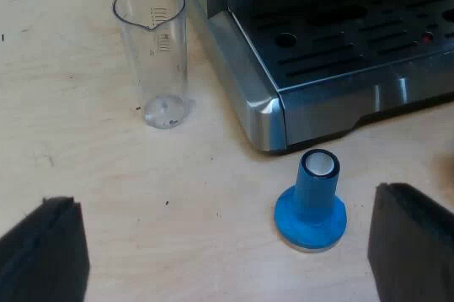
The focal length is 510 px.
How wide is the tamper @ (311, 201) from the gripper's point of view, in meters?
0.045 meters
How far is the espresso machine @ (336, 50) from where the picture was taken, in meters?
0.414 meters
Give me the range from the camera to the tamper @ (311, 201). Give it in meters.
0.338 meters
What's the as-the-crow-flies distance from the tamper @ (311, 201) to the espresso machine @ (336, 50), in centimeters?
13.8 centimeters
